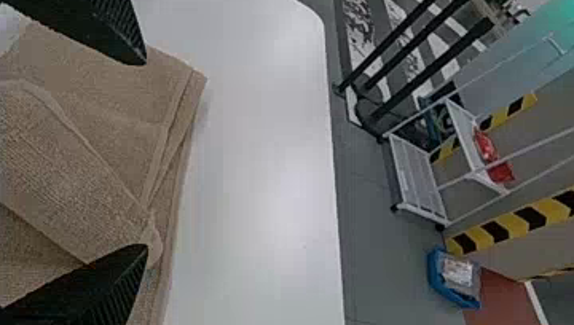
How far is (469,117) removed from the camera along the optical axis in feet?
6.800

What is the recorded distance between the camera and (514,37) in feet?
7.187

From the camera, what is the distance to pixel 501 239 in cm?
188.9

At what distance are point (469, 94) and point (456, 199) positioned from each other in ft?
2.468

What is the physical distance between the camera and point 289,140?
1.621ft

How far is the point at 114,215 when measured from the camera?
27.5 centimetres

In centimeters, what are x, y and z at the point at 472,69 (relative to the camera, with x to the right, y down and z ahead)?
(130.6, -65.7, 240.9)

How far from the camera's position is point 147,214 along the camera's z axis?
305 millimetres

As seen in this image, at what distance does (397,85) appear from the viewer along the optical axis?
291.0 centimetres

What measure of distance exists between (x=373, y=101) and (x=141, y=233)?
237.8 centimetres

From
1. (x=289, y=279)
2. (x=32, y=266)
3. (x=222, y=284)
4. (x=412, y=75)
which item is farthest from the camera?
(x=412, y=75)

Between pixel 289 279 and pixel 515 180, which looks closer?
pixel 289 279

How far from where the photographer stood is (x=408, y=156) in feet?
7.339

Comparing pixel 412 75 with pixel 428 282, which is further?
pixel 412 75

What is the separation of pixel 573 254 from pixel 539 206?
59.1 cm

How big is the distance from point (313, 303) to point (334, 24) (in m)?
2.886

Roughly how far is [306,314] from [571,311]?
10.537ft

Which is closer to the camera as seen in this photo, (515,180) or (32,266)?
(32,266)

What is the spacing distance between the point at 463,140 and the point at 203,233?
5.875 feet

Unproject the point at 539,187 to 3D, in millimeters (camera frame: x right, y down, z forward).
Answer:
(1279, 125, 1745)

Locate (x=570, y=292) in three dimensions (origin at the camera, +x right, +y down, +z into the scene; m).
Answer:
(2.244, 1.030, 2.761)

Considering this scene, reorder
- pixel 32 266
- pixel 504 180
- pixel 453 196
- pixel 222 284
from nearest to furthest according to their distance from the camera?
pixel 32 266 → pixel 222 284 → pixel 504 180 → pixel 453 196

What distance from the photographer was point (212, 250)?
345 millimetres
